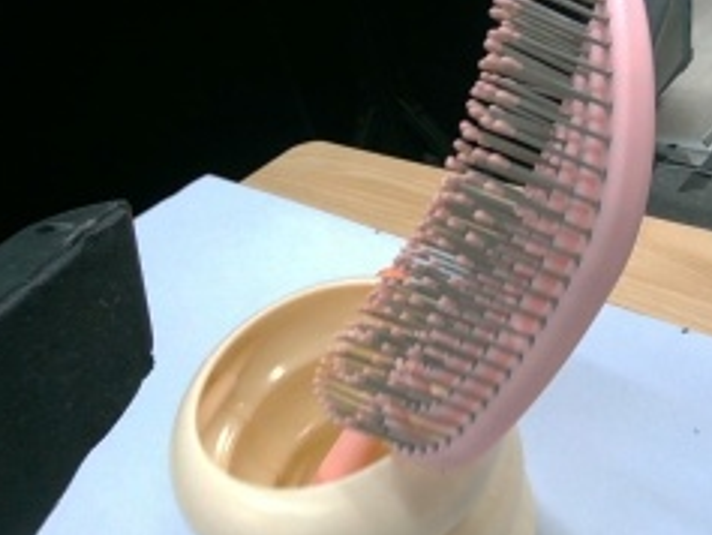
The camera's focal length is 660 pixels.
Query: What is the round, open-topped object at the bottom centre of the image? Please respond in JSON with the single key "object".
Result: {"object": "cream-coloured bowl or pot"}
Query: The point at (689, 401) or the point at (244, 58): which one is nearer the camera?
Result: The point at (689, 401).
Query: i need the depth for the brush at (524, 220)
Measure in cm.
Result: 12 cm.
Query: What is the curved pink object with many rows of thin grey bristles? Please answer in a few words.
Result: A hairbrush
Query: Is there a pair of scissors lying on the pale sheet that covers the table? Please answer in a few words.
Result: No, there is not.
